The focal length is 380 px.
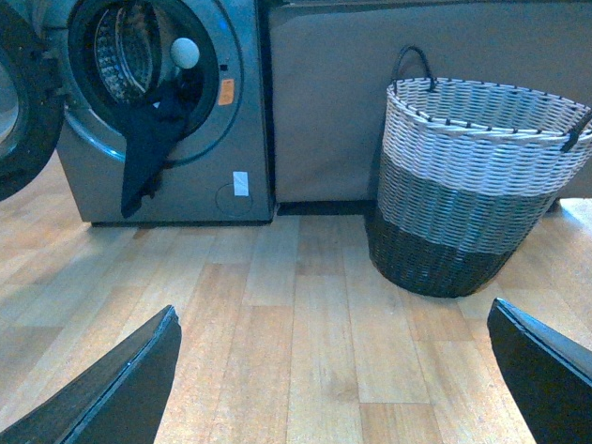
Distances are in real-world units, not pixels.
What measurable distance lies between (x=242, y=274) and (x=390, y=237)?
38.5 cm

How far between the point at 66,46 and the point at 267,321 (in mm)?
803

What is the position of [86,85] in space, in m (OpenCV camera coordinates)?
(-0.525, -0.342, 0.934)

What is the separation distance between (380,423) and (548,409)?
0.61 meters

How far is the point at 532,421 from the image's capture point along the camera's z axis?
0.09 meters

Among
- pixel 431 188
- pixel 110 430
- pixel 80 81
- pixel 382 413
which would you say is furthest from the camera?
pixel 80 81

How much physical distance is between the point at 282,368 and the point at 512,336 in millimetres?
683

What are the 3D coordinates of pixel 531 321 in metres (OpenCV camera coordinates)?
(0.056, 0.024, 0.088)

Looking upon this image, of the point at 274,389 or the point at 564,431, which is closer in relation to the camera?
the point at 564,431

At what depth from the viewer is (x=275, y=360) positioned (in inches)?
28.96

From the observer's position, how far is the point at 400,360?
73.0cm

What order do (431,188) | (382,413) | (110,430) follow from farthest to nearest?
1. (431,188)
2. (382,413)
3. (110,430)

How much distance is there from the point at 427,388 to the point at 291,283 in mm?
399

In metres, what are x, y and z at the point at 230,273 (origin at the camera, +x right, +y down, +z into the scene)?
(-0.170, 0.134, 0.968)

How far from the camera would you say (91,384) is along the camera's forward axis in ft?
0.23

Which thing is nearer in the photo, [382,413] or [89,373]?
[89,373]

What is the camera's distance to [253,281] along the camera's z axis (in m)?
0.94

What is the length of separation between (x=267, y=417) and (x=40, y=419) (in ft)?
2.07

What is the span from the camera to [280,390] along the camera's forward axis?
0.67 m

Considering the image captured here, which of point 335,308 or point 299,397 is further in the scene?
point 335,308

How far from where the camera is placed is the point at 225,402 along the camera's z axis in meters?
0.65

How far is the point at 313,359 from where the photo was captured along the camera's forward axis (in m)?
0.74

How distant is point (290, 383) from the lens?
2.245ft
